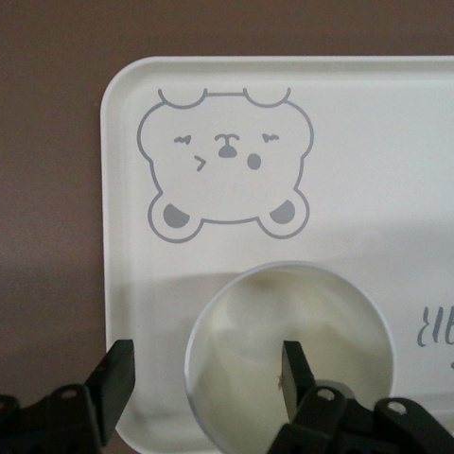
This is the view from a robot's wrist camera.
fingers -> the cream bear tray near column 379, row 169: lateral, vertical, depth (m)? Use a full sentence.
For the jaws to reach the cream bear tray, they need to travel 0.10 m to the right, 0.09 m up and 0.07 m forward.
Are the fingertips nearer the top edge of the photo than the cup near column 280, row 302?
No.
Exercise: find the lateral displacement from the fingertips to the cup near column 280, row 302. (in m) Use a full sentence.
Measured left/right from the fingertips, the cup sits 0.04 m to the right.
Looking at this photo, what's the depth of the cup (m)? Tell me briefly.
The depth of the cup is 0.21 m.
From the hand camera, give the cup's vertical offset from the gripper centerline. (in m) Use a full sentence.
In the wrist camera image, the vertical offset of the cup from the gripper's pointing line is 0.02 m up.
